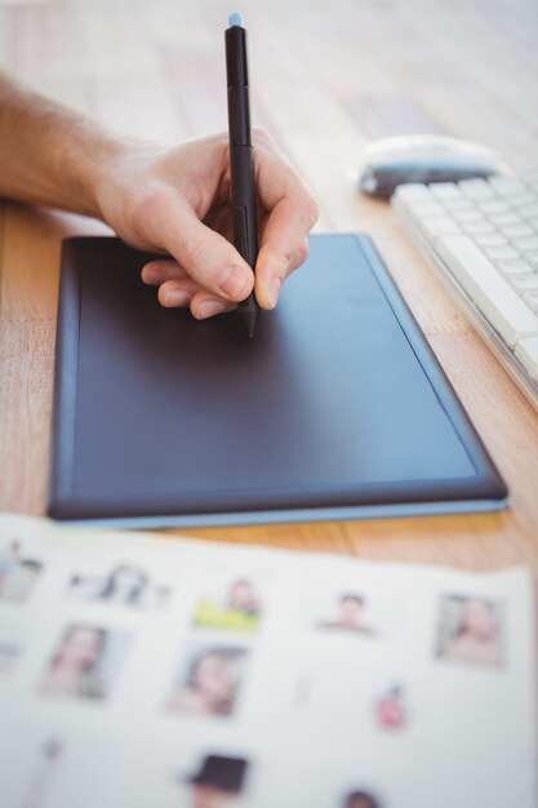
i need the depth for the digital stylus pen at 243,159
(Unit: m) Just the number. 0.659
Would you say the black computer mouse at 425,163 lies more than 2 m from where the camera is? no
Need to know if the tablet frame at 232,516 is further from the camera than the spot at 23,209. no
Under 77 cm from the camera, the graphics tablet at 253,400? yes
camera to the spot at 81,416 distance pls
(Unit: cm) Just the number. 56.9
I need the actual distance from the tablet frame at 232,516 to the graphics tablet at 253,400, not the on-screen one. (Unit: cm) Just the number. 7.0
